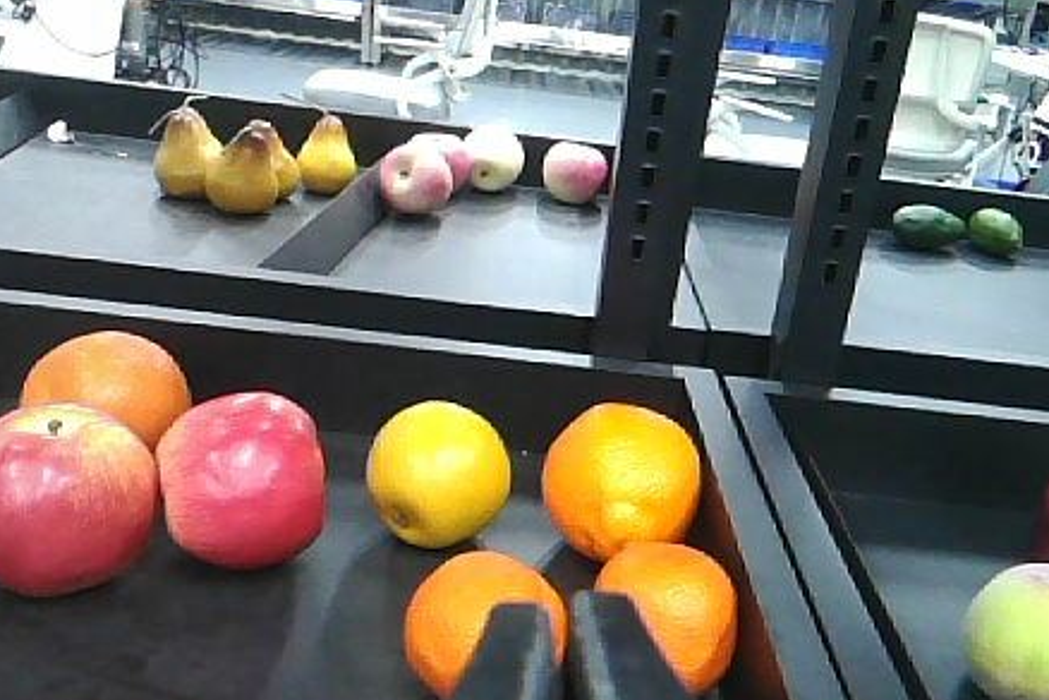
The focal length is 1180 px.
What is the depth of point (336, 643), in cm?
59.6
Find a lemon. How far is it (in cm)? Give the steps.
Pixel: (437, 466)
Edges: (373, 505), (502, 440)
Size in the image = sqrt((502 - 373)^2 + (505 - 440)^2) = 144 px
Physical size ≈ 8.1 cm
Depth = focal length * physical size / size in the image = 1180 * 8.1 / 144 = 66.4 cm
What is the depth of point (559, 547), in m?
0.714
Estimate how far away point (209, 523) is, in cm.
60.1
